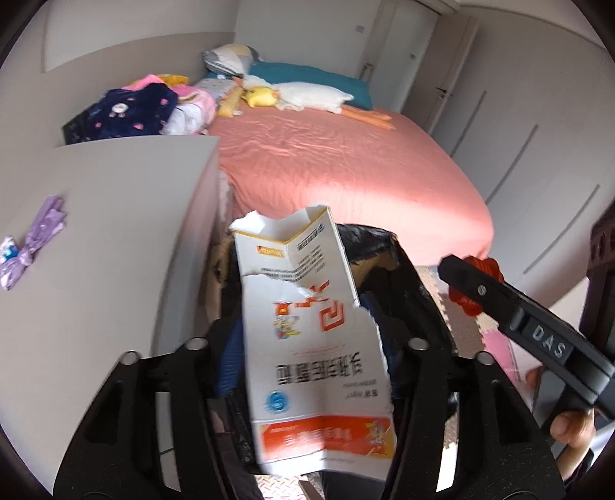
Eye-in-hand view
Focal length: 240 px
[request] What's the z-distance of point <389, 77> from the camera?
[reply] Roughly 315.1 cm.
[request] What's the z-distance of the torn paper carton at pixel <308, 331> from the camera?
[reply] Roughly 10.4 cm.
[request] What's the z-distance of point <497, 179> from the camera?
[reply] Roughly 151.5 cm.
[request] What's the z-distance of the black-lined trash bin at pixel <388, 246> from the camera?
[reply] Roughly 43.6 cm.
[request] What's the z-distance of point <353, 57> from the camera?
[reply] Roughly 217.0 cm.
